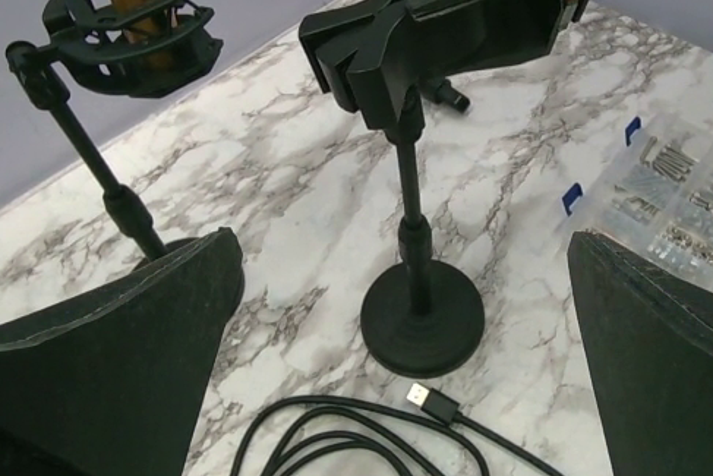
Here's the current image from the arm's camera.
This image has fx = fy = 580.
Query: I want to know the distance between the gripper fingertips and the round-based stand at pixel 413,344. Give it in m.
Result: Close to 0.355 metres.
